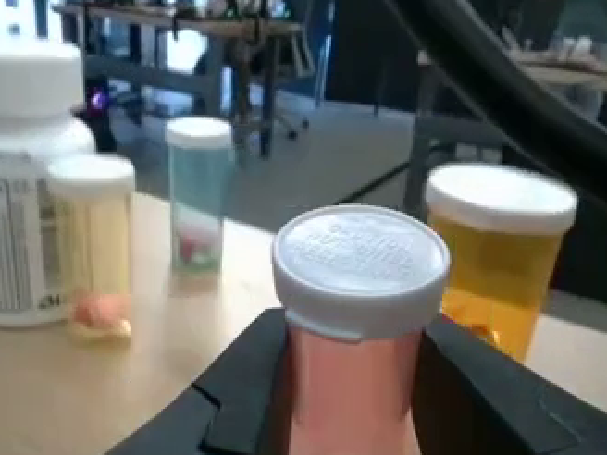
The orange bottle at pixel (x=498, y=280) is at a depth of 175 millimetres.
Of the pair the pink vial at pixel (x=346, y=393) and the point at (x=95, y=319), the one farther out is the point at (x=95, y=319).
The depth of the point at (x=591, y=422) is 65 millimetres.
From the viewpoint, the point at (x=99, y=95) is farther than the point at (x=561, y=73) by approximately 858 millimetres.
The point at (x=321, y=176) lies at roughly 3364 millimetres from the camera.
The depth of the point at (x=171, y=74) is 3184 millimetres.
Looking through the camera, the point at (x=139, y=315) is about 220 millimetres away.
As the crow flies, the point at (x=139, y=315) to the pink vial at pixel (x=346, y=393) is 146 millimetres.
